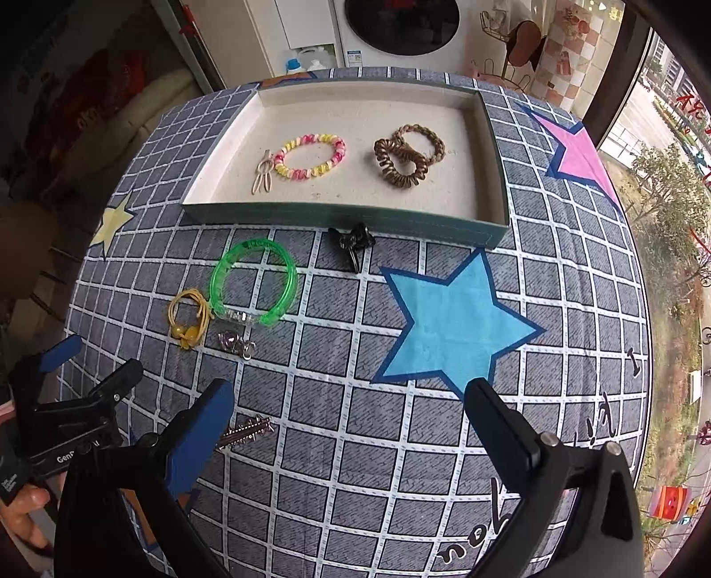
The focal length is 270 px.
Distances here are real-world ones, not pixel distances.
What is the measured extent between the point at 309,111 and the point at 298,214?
0.596 ft

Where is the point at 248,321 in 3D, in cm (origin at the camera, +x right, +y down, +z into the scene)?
(-7.4, 1.3, 19.5)

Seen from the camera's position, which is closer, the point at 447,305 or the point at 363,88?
the point at 447,305

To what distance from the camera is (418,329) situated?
189 mm

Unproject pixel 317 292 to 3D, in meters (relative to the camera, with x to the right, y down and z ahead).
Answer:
(-0.024, -0.008, 0.207)

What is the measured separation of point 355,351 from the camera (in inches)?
7.49

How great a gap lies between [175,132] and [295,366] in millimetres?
442

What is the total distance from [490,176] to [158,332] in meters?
0.344

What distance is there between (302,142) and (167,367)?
0.259 m

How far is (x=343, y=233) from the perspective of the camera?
0.719 ft

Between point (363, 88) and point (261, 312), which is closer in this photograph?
point (261, 312)

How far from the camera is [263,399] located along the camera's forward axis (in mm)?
188

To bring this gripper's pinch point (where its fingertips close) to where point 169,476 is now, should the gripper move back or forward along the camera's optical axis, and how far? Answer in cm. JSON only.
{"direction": "back", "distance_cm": 7.7}

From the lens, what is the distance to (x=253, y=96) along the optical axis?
0.270 metres

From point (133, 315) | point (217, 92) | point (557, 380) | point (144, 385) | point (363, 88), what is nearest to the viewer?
point (557, 380)

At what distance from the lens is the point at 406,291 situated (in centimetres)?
19.8

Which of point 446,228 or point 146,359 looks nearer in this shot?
point 446,228

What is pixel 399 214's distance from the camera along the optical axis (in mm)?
183

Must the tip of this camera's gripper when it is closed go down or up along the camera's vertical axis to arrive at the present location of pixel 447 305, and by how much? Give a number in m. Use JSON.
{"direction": "up", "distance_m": 0.035}

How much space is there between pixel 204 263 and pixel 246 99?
0.226m

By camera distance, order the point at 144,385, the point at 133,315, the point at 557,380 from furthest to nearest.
the point at 133,315, the point at 144,385, the point at 557,380

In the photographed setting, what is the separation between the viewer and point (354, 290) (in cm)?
20.4

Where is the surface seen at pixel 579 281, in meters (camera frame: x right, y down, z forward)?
(0.208, -0.020, 0.180)

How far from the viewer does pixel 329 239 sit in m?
0.219

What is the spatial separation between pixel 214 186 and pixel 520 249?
1.016ft

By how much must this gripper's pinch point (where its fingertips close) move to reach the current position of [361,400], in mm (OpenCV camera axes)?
(8, 30, 51)

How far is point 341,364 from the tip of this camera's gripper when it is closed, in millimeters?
60
